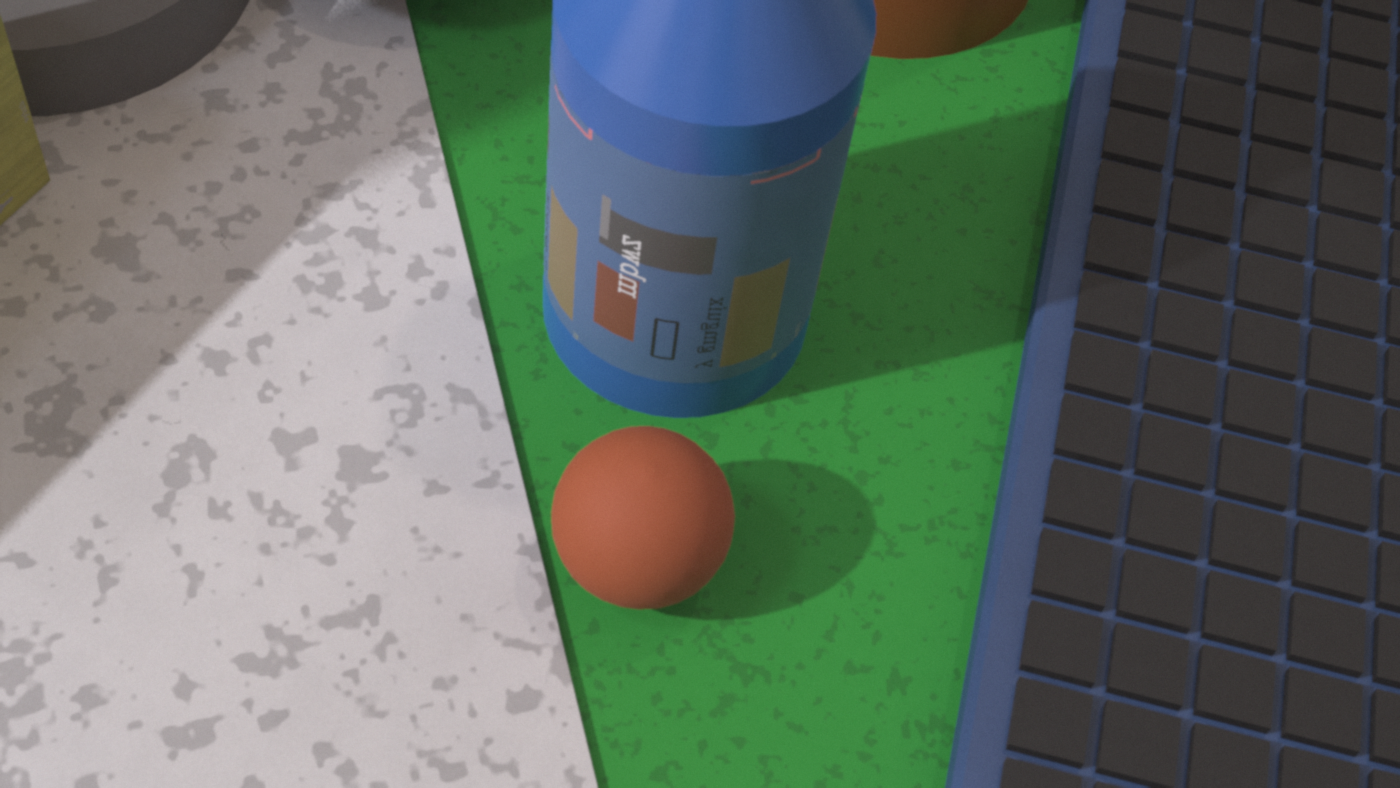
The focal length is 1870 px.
I'd like the distance from the camera to the spot at [859, 127]. Roughly is fine. About 50 cm
Depth to the ball located at [642, 517], please. Roughly is fine. About 39 cm
What depth would a depth sensor at the camera report for the spot at [911, 283]? Roughly is fine. About 48 cm
Verify: the spot at [254, 610] has smaller depth from the camera than the spot at [888, 234]. Yep
What depth does the camera see the spot at [872, 97] at? Roughly is fine. About 51 cm
please estimate depth for the spot at [1133, 133]
Roughly is fine. About 49 cm
I want to know how far the spot at [530, 382] is from the camera. Roughly is fine. About 45 cm
